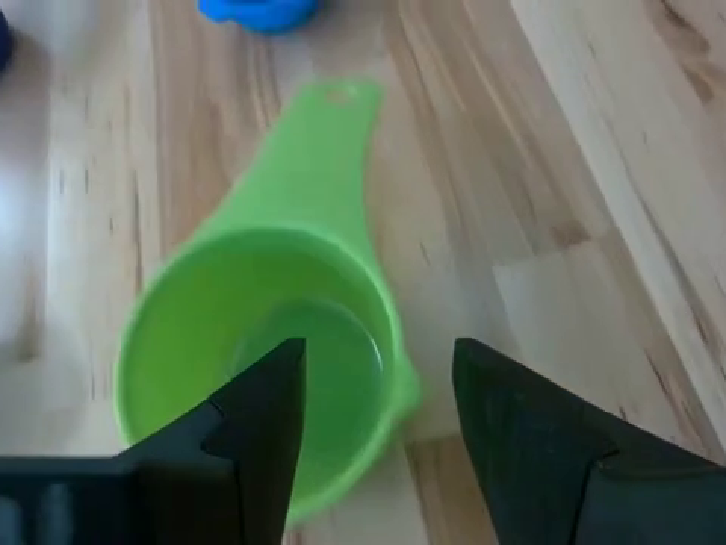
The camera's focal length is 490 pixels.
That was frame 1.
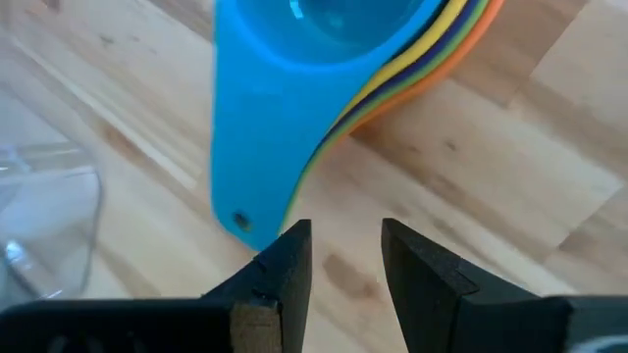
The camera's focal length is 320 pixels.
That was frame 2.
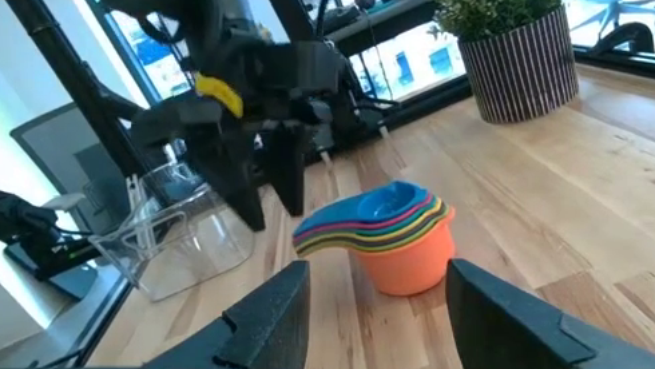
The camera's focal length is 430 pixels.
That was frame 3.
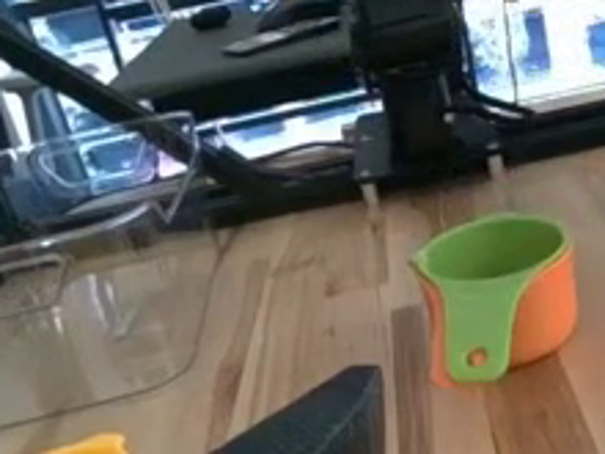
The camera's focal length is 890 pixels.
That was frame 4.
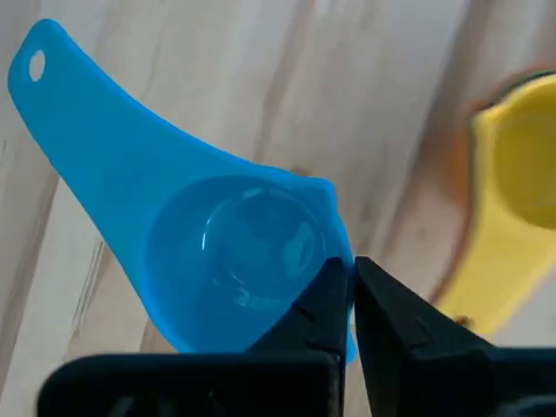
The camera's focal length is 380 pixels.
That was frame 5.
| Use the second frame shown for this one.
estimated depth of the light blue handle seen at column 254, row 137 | 9.3cm |
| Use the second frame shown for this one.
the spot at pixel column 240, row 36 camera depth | 8.3cm |
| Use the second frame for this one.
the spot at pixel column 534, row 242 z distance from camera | 13.1cm |
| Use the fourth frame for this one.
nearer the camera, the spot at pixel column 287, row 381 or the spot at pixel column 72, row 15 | the spot at pixel column 287, row 381 |
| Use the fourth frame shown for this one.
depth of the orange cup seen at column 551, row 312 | 44.2cm |
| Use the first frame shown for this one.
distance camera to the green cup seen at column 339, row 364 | 16.7cm |
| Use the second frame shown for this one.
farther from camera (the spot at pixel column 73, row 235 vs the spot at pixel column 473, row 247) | the spot at pixel column 73, row 235 |
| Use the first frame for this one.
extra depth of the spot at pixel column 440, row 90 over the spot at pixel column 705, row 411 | 5.5cm |
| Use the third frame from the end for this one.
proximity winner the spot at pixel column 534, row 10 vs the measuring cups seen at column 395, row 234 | the measuring cups seen at column 395, row 234 |
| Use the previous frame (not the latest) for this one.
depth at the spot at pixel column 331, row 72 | 112.6cm |
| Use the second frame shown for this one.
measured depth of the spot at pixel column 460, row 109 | 13.2cm |
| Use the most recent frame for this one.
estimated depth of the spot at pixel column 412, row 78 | 22.8cm |
